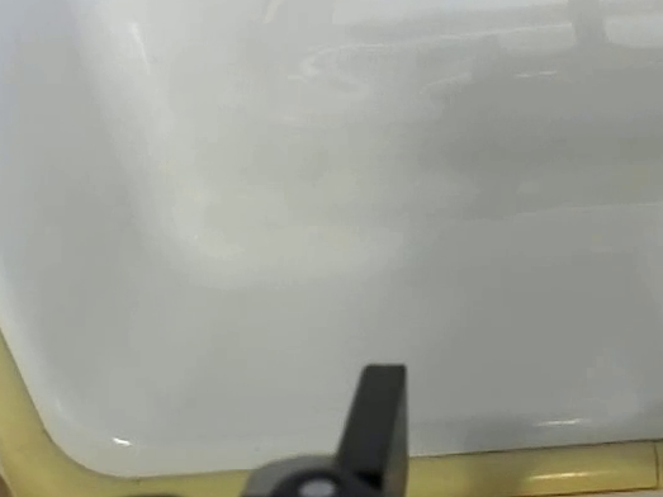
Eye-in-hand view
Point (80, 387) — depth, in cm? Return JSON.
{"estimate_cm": 55}

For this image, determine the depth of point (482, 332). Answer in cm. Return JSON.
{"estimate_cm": 56}

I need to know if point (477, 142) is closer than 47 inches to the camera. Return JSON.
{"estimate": true}

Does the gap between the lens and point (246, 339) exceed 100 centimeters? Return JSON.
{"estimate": false}

